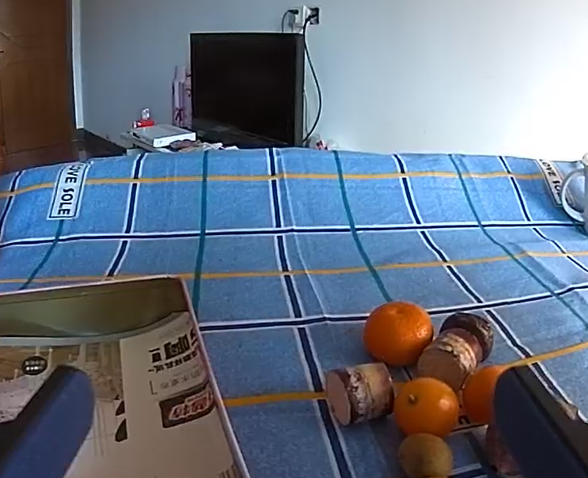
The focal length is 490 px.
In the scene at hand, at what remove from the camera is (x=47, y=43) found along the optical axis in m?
3.731

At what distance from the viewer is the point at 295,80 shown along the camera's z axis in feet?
5.567

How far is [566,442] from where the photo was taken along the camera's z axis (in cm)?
7.4

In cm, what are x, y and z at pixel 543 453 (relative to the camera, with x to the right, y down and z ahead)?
(5.0, 4.3, 8.1)

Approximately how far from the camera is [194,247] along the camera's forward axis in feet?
1.517

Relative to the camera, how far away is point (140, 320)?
327mm

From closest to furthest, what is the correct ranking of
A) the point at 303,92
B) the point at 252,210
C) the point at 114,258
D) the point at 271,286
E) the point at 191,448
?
the point at 191,448 → the point at 271,286 → the point at 114,258 → the point at 252,210 → the point at 303,92

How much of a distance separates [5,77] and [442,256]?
4346 mm

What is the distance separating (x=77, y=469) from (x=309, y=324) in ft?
0.636

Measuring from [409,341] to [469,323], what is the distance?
4.2 centimetres

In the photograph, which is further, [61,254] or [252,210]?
[252,210]

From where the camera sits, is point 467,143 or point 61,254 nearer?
point 61,254

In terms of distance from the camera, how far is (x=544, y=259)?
0.458 metres

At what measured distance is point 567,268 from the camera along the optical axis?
443 millimetres

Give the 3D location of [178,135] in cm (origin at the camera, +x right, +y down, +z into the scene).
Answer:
(-56.2, -50.1, 227.3)

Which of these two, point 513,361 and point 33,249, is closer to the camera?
point 513,361

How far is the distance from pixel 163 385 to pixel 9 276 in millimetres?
226

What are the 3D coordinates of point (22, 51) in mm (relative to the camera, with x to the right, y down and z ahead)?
(-2411, -1655, 3581)

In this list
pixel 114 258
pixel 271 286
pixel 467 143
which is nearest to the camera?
pixel 271 286

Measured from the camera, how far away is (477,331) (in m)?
0.294

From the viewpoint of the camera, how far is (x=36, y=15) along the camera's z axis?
3.552 meters

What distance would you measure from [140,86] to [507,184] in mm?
3012

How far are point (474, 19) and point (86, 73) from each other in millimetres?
3651
